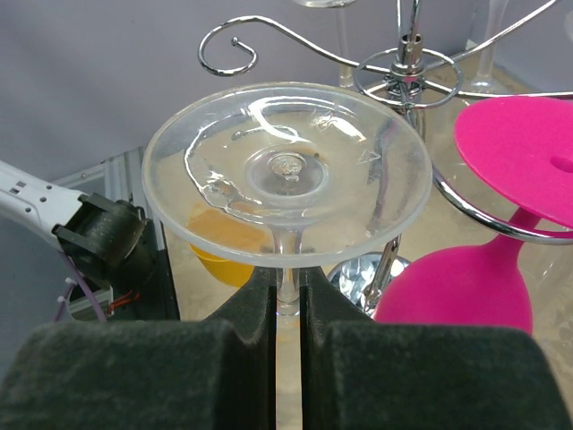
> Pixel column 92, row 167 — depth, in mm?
686
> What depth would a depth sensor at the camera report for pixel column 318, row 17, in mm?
633
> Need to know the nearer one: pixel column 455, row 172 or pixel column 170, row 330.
pixel column 170, row 330
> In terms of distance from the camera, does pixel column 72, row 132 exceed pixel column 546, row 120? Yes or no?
Yes
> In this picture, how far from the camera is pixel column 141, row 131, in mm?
674
